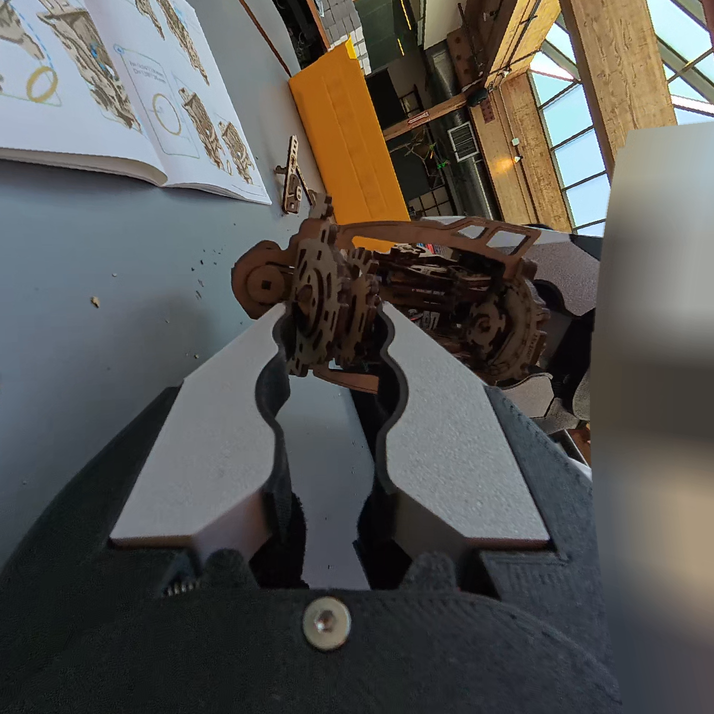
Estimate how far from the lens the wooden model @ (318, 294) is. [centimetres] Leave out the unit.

12.5

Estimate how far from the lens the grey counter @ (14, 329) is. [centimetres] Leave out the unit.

9.2

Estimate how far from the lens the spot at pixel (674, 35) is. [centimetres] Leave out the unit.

496.1

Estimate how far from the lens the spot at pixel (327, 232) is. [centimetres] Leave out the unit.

12.7

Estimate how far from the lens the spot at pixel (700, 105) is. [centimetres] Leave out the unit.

494.5

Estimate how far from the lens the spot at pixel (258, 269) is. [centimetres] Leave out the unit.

13.8

